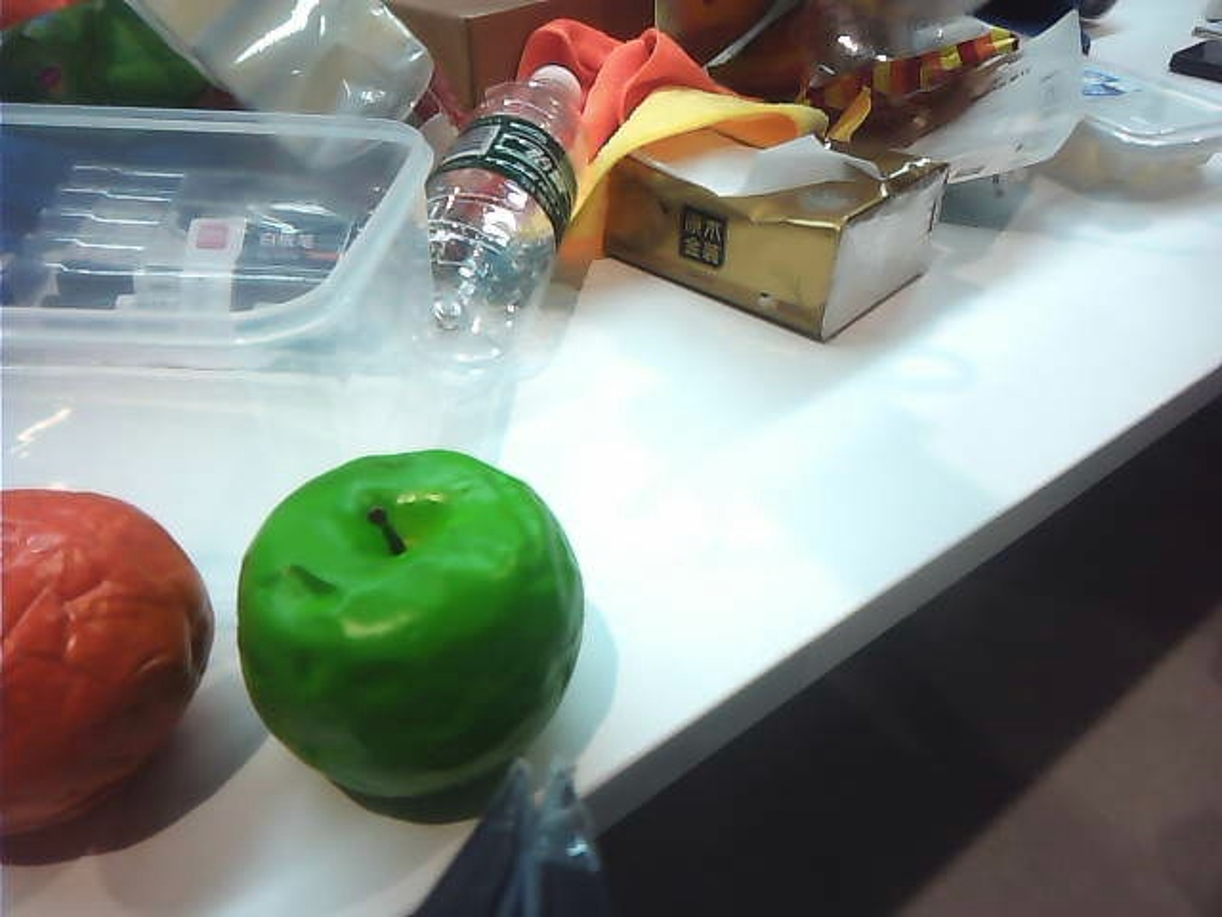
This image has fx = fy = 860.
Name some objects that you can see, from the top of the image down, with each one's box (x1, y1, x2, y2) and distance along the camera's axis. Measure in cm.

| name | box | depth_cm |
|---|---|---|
| transparent plastic package | [128, 0, 433, 120] | 36.8 |
| transparent plastic package | [897, 11, 1083, 183] | 53.4 |
| orange cloth | [517, 19, 735, 155] | 47.8 |
| clear plastic container | [1050, 61, 1222, 185] | 51.7 |
| clear plastic bottle | [426, 65, 584, 363] | 36.1 |
| yellow cloth | [563, 88, 827, 260] | 42.9 |
| clear plastic lidded box | [0, 105, 432, 373] | 38.2 |
| gold cardboard box | [605, 130, 947, 340] | 36.9 |
| green apple | [239, 451, 584, 799] | 17.5 |
| red wrinkled fruit | [0, 489, 214, 835] | 18.3 |

